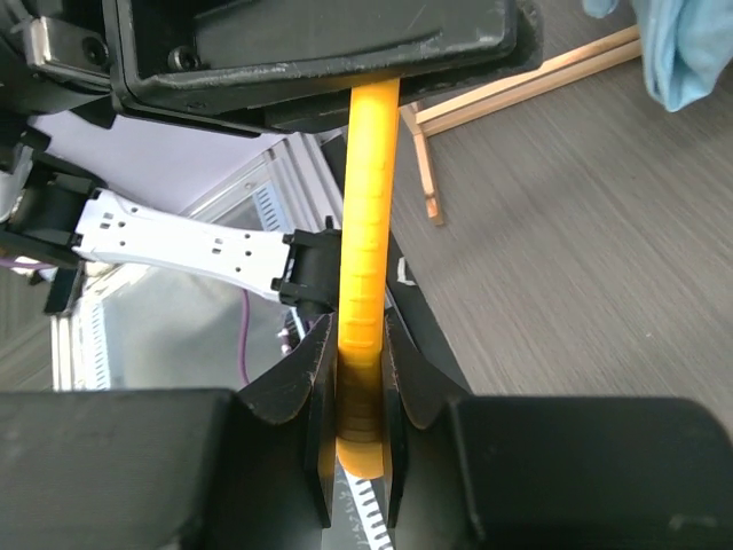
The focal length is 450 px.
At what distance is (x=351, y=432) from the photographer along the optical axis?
11.4 cm

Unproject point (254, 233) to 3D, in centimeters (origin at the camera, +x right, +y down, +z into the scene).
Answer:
(-10.9, -4.0, 43.2)

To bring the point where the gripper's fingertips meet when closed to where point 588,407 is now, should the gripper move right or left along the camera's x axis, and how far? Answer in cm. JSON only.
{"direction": "right", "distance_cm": 1.9}

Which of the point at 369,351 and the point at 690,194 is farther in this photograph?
the point at 690,194

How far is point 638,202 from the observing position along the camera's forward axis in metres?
0.46

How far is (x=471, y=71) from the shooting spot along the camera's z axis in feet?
0.30

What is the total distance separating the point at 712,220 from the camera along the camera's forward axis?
0.43m

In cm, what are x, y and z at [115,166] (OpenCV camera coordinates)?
(-36.6, -15.6, 64.3)

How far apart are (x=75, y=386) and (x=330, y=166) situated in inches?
21.79

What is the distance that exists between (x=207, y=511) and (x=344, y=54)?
0.09 metres

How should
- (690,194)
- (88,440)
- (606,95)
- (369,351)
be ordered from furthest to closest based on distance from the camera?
(606,95), (690,194), (369,351), (88,440)

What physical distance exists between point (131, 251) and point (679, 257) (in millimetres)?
518

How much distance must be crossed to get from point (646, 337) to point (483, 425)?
1.531 feet

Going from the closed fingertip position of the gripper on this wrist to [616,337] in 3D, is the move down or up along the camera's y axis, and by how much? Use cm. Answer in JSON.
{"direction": "down", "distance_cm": 4.3}

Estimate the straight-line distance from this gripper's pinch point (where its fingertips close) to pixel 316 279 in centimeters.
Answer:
28.5

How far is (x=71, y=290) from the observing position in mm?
801

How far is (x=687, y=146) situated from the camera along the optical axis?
45.9 centimetres

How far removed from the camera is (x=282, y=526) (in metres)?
0.06

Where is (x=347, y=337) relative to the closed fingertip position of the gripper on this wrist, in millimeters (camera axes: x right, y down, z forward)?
(-2, -3, -40)

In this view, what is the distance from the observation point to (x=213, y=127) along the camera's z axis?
0.450ft

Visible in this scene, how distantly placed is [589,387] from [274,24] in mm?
435

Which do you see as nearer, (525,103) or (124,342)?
(525,103)

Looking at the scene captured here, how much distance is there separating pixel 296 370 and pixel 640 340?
1.405 ft

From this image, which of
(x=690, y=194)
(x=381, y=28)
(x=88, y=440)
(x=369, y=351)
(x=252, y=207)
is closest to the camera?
(x=88, y=440)

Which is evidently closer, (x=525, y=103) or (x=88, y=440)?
(x=88, y=440)

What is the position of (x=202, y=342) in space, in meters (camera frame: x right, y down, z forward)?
(-0.242, 0.098, 0.651)

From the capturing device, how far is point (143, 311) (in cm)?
72.6
